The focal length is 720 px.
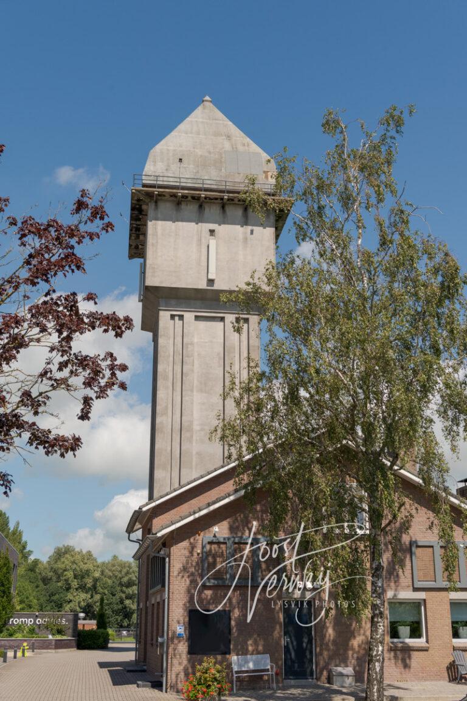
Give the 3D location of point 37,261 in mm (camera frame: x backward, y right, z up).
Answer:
(-9062, -2457, 1112)

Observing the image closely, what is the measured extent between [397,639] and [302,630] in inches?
126

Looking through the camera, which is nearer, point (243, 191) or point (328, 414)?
point (328, 414)

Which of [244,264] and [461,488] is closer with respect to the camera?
[244,264]

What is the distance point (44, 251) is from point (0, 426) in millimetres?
2236

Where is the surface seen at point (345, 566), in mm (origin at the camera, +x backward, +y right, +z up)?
(-18203, 2823, -5416)

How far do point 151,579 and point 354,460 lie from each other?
15802 millimetres

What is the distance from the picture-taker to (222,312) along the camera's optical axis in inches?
1635

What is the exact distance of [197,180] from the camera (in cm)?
4222

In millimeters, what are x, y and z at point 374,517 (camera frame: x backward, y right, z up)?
(-18812, 3676, -4333)

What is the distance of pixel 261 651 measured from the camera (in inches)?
906

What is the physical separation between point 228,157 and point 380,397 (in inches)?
1103

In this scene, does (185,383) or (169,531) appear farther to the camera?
(185,383)

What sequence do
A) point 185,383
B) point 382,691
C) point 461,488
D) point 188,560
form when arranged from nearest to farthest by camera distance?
point 382,691 → point 188,560 → point 185,383 → point 461,488

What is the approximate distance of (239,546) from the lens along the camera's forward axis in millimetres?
23828

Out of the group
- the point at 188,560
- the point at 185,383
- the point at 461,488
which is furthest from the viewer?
the point at 461,488

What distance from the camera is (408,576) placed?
24297 millimetres

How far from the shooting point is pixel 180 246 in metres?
41.0

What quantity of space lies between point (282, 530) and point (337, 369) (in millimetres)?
7283

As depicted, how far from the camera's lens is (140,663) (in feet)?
110

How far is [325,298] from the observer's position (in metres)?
20.2

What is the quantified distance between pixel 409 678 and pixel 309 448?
9328 millimetres

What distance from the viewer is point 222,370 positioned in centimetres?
4078
